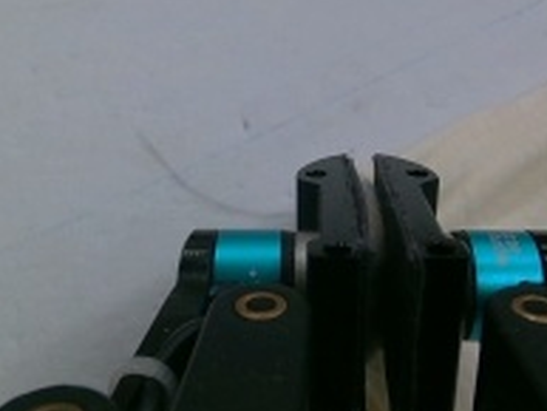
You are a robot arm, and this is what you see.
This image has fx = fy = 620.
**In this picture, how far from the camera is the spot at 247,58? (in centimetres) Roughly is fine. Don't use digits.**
Sixteen centimetres

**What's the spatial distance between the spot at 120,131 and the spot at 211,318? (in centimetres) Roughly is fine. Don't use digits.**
Eight centimetres

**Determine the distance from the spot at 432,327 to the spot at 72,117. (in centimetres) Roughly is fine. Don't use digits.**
Ten centimetres

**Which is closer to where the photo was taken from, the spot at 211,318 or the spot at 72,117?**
The spot at 211,318

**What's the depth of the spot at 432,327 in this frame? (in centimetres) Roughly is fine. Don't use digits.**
Eight centimetres

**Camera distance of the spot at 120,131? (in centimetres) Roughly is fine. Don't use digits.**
Fourteen centimetres

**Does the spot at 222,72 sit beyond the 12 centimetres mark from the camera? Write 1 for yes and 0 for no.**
1

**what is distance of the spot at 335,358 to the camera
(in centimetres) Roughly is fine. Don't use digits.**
Eight centimetres

